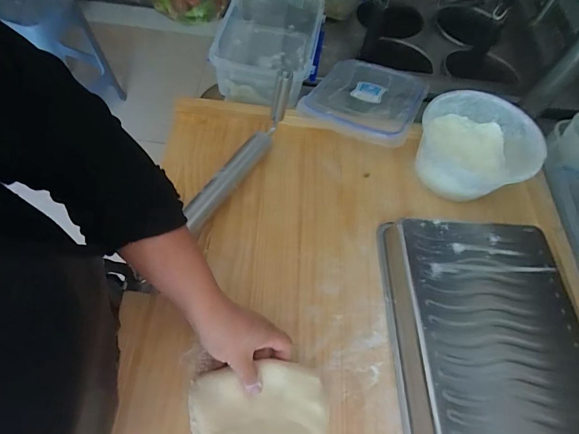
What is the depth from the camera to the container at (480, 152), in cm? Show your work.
Edge pixels: (417, 149), (547, 149)
True size parallel to the image plane ≈ 19.4 cm
Apparent size = 547 − 417 = 130 px
Focal length ≈ 370 px
Distance from the camera = focal length × true size ÷ apparent size = 370 × 19.4 ÷ 130 = 55.2 cm
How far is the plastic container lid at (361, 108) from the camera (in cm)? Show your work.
Edge pixels: (301, 97), (410, 129)
True size parallel to the image plane ≈ 20.0 cm
Apparent size = √((410 − 301)² + (129 − 97)²) = 114 px
Distance from the camera = focal length × true size ÷ apparent size = 370 × 20.0 ÷ 114 = 64.9 cm
